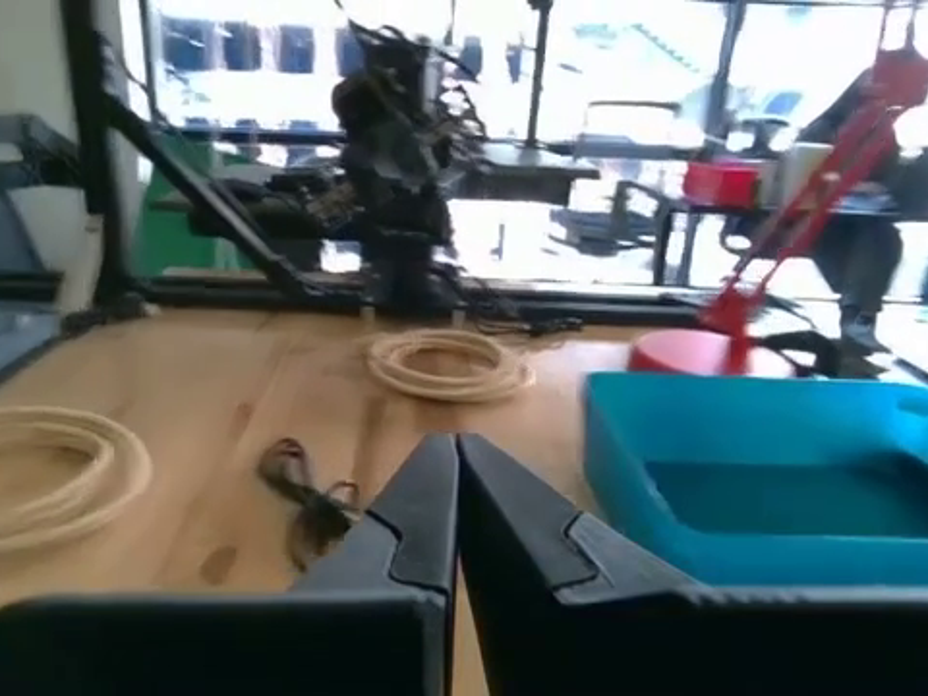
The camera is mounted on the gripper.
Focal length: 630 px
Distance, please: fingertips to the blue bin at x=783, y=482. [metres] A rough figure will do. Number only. 0.44
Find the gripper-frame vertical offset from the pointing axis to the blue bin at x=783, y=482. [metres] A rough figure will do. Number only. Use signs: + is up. -0.19
